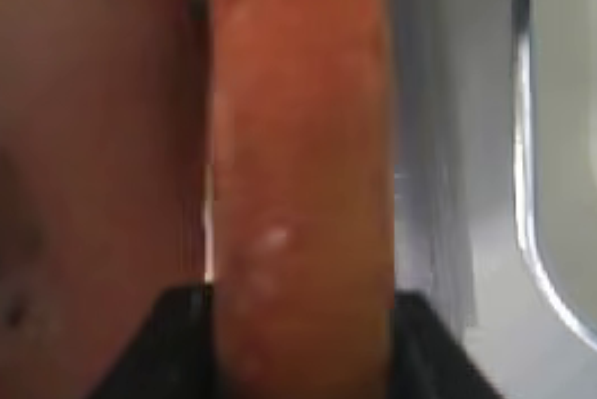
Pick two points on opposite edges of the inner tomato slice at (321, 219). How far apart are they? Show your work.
Physical span ≈ 1.6 cm
Edges: (212, 219), (393, 219)
Span in the image = 393 − 212 = 181 px
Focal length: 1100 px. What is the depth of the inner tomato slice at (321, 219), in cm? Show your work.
Distance from the camera = focal length × physical span ÷ span in the image = 1100 × 1.6 ÷ 181 = 9.7 cm
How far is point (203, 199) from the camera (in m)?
0.18
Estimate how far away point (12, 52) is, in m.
0.12
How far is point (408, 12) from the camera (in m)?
0.18
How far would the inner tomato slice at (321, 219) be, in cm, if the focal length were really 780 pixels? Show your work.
Distance from the camera = focal length × physical span ÷ span in the image = 780 × 1.6 ÷ 181 = 6.9 cm
